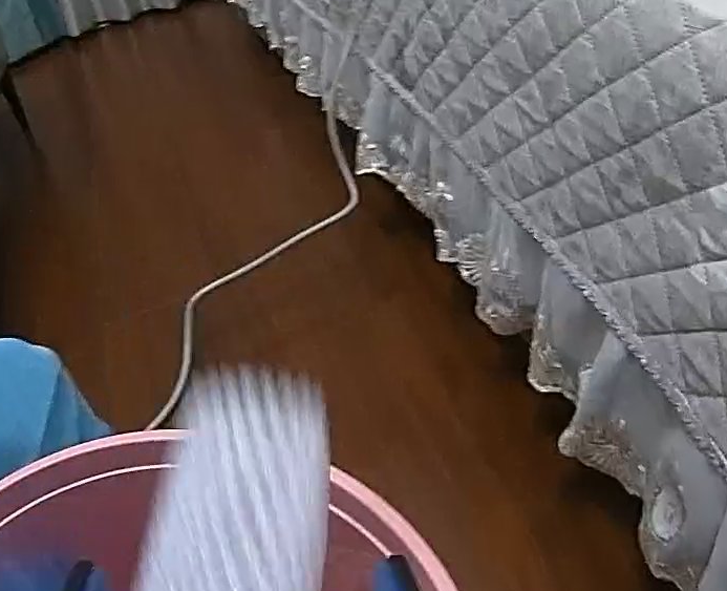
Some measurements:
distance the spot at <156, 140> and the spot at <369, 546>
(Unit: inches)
About 41.2 in.

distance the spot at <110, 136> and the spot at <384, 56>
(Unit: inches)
About 28.6 in.

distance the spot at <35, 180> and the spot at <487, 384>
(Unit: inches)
About 35.7 in.

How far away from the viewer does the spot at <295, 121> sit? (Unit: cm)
About 112.0 cm.

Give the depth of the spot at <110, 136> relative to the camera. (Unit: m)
About 1.175 m.

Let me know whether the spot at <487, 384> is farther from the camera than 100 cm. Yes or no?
No.

